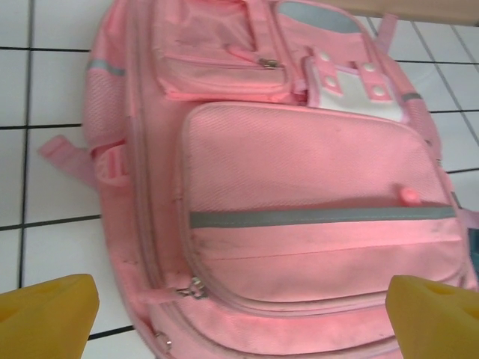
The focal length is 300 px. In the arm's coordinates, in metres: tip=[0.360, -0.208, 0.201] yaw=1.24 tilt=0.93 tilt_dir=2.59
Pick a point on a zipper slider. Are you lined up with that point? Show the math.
Zipper slider: at (197, 289)
Where the gripper would land, going straight down: (201, 301)
Error right in the picture ~ -0.004 m
Error up in the picture ~ 0.006 m
Picture right, in the arm's axes = (cos(yaw), sin(yaw)) = (cos(1.24), sin(1.24)) = (0.325, 0.946)
Picture up, in the arm's axes = (-sin(yaw), cos(yaw)) = (-0.946, 0.325)
Move = error right * picture right + error up * picture up = -0.004 * (0.325, 0.946) + 0.006 * (-0.946, 0.325) = (-0.007, -0.002) m
Target = tip + move = (0.360, -0.208) + (-0.007, -0.002) = (0.353, -0.210) m
Length of the move = sqrt((-0.007)**2 + (-0.002)**2) = 0.007 m
Lined up (within 0.02 m)? 0.007 < 0.02, so yes
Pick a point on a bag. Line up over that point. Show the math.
Bag: at (270, 179)
Where the gripper would land, going straight down: (201, 301)
Error right in the picture ~ 0.044 m
Error up in the picture ~ 0.079 m
Picture right, in the arm's axes = (cos(yaw), sin(yaw)) = (cos(1.24), sin(1.24)) = (0.325, 0.946)
Picture up, in the arm's axes = (-sin(yaw), cos(yaw)) = (-0.946, 0.325)
Move = error right * picture right + error up * picture up = 0.044 * (0.325, 0.946) + 0.079 * (-0.946, 0.325) = (-0.060, 0.067) m
Target = tip + move = (0.360, -0.208) + (-0.060, 0.067) = (0.300, -0.141) m
Length of the move = sqrt((-0.060)**2 + 0.067**2) = 0.090 m
Already lined up (within 0.02 m)? 0.090 >= 0.02, so no
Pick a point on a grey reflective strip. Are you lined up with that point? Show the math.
Grey reflective strip: at (200, 220)
Where the gripper would land, going straight down: (201, 301)
Error right in the picture ~ -0.005 m
Error up in the picture ~ 0.045 m
Picture right, in the arm's axes = (cos(yaw), sin(yaw)) = (cos(1.24), sin(1.24)) = (0.325, 0.946)
Picture up, in the arm's axes = (-sin(yaw), cos(yaw)) = (-0.946, 0.325)
Move = error right * picture right + error up * picture up = -0.005 * (0.325, 0.946) + 0.045 * (-0.946, 0.325) = (-0.044, 0.010) m
Target = tip + move = (0.360, -0.208) + (-0.044, 0.010) = (0.316, -0.198) m
Length of the move = sqrt((-0.044)**2 + 0.010**2) = 0.045 m
Lined up (within 0.02 m)? 0.045 >= 0.02, so no
